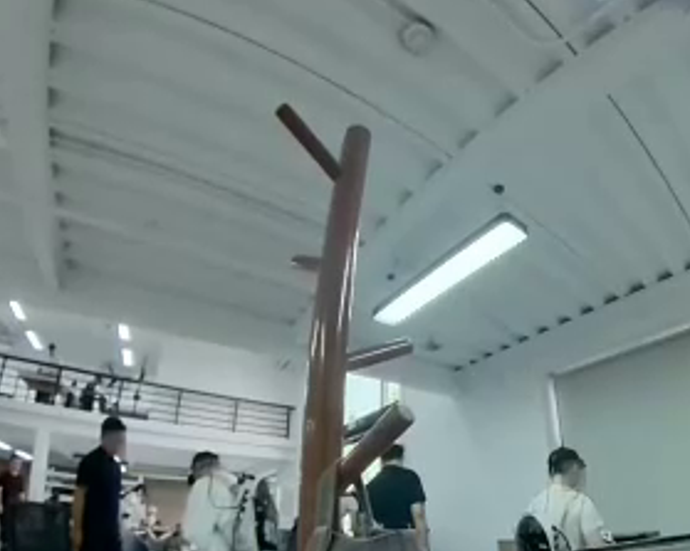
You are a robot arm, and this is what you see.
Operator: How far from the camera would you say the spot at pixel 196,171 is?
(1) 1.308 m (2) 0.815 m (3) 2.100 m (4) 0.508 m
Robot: 3
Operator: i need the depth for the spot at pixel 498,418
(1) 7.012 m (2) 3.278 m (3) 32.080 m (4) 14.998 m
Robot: 2
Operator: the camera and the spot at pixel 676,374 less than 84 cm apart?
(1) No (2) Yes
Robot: 1
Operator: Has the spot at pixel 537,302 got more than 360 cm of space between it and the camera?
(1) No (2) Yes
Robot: 1
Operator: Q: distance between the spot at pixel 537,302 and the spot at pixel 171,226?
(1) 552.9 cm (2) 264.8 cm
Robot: 2
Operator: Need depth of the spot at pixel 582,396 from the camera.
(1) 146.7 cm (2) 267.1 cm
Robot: 2
